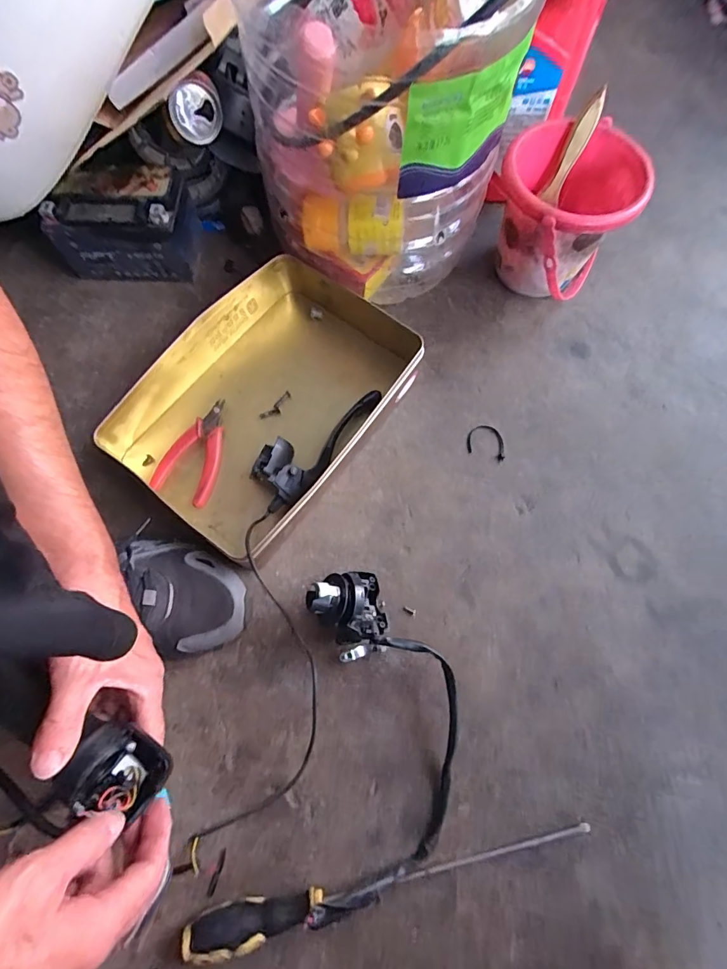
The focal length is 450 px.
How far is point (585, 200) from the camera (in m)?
0.457
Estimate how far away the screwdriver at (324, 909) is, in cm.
36.8
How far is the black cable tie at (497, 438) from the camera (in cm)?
50.9
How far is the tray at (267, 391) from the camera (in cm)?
49.1
